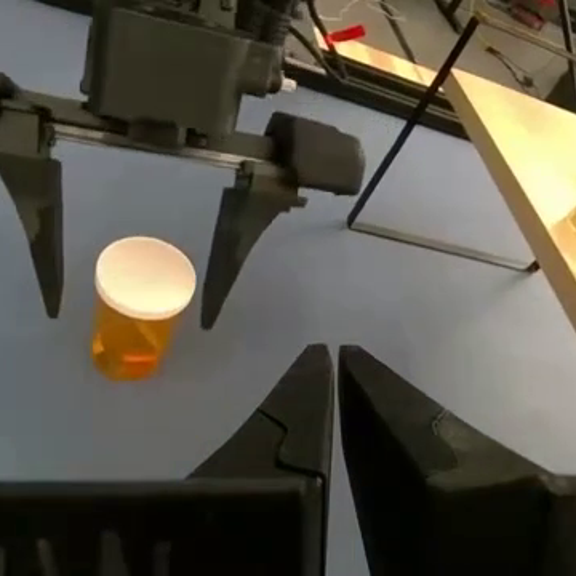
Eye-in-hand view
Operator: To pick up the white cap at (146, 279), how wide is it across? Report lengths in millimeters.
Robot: 44
